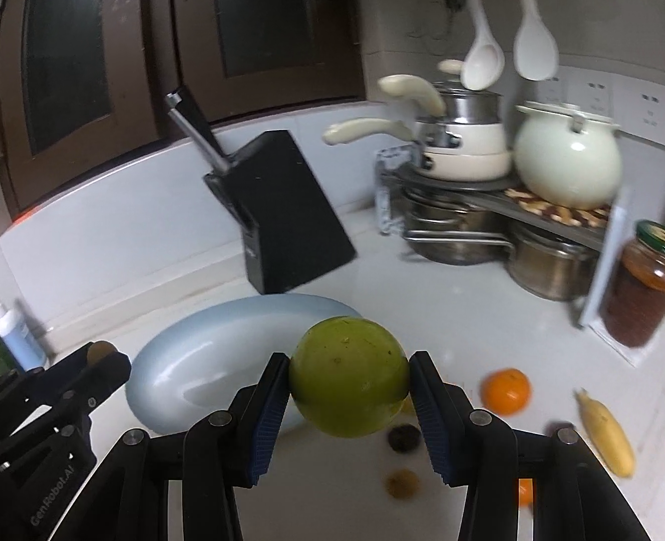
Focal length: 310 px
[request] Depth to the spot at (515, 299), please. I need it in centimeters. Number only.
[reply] 37.6
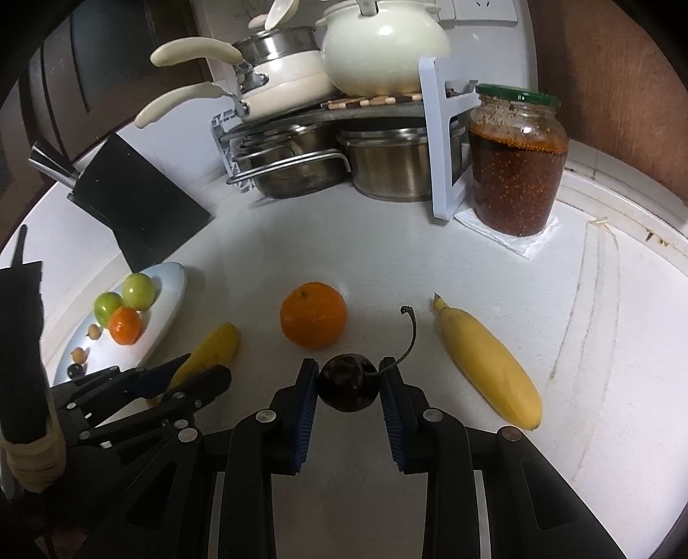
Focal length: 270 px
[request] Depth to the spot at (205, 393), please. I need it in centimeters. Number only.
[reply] 13.3
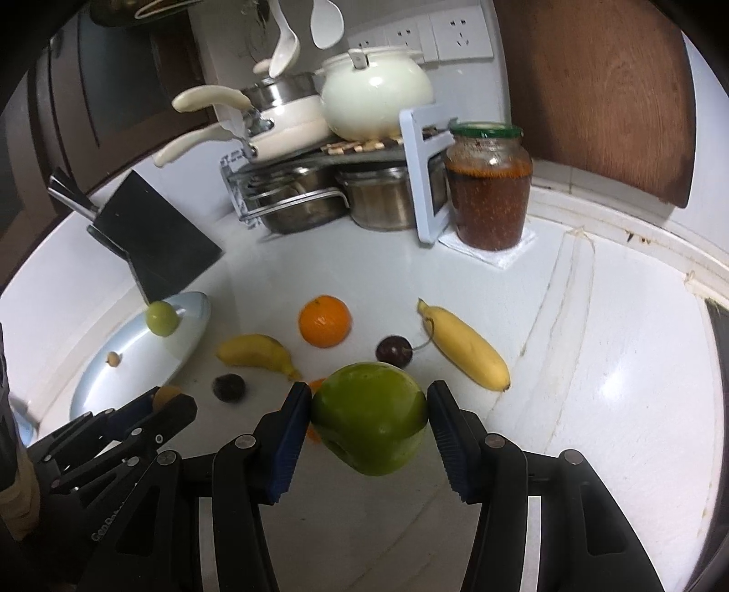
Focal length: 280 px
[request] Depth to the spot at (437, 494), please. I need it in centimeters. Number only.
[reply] 14.3
